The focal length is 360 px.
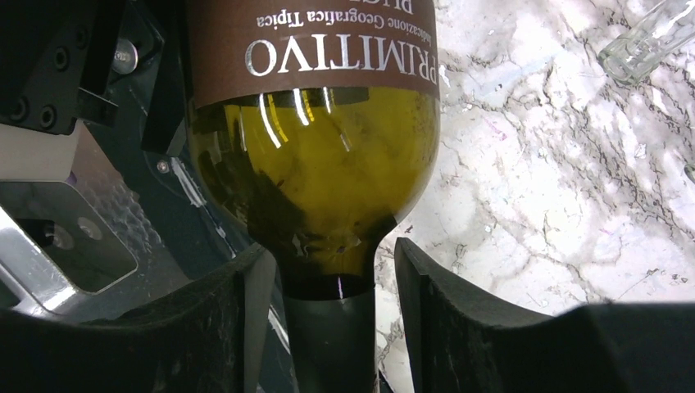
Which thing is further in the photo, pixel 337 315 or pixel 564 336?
pixel 337 315

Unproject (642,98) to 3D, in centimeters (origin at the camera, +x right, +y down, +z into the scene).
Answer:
(21.3, -7.3, 25.5)

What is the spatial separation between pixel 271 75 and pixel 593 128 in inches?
10.89

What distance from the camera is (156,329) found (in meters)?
0.058

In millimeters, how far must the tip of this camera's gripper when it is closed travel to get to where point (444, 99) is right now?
180

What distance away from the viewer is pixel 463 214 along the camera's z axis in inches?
11.70

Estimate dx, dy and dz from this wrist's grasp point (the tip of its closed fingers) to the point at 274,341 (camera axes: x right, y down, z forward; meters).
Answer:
(-0.070, 0.126, 0.209)

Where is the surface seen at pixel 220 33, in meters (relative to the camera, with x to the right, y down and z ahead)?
(-0.028, -0.036, 0.078)

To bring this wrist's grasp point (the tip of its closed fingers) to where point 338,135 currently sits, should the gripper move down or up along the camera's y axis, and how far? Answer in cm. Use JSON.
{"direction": "up", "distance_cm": 3.3}

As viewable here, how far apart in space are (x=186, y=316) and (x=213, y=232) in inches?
11.30

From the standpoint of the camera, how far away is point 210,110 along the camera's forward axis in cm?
8.3

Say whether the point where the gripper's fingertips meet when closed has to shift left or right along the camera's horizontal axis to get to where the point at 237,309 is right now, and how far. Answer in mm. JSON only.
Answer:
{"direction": "left", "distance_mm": 25}

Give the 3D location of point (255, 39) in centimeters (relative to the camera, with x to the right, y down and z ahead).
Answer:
(-2.0, -3.4, 7.5)

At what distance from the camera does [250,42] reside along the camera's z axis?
75 millimetres

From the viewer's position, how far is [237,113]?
8.0 centimetres

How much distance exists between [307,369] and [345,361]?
1.2 cm

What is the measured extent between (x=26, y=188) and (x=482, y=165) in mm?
273

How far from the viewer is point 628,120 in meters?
0.260

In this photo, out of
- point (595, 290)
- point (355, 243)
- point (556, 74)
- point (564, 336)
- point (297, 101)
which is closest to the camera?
point (564, 336)

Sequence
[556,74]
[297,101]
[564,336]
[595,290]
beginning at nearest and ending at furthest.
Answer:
[564,336]
[297,101]
[556,74]
[595,290]

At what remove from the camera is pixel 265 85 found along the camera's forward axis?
0.077 m

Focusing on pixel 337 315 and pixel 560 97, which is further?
pixel 560 97

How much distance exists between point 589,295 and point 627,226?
6.5 centimetres

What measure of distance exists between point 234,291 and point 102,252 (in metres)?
0.065

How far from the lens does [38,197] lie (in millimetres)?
114

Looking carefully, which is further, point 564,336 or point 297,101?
point 297,101

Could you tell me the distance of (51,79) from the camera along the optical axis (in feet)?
0.283
